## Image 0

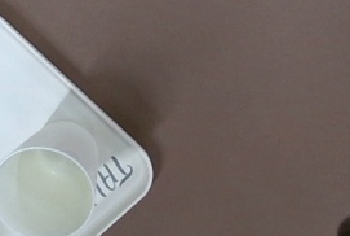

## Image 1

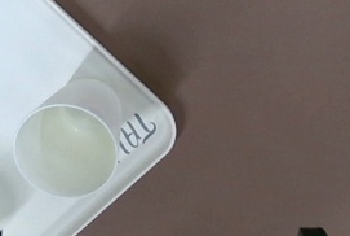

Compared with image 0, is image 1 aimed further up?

no

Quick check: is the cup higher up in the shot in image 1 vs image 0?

yes

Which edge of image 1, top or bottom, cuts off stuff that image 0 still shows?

top

